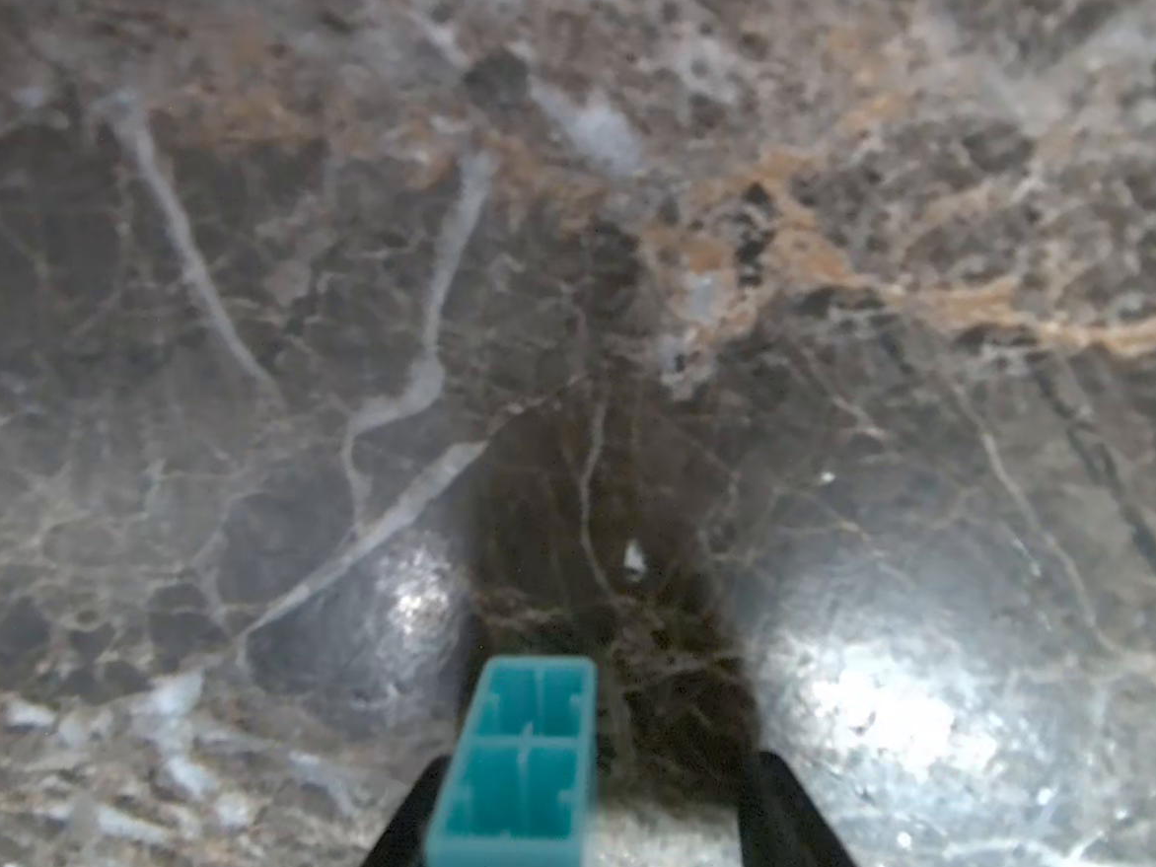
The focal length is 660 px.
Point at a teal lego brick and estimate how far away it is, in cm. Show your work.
Position in the image: (508, 832)
Edge pixels: (428, 832), (585, 840)
Size in pixels = √((585 - 428)² + (840 - 832)²) = 157 px
Physical size ≈ 1.6 cm
Depth = focal length × physical size / size in pixels = 660 × 1.6 / 157 = 6.7 cm
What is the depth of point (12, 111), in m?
0.08
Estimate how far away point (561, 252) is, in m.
0.08
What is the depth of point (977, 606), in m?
0.09
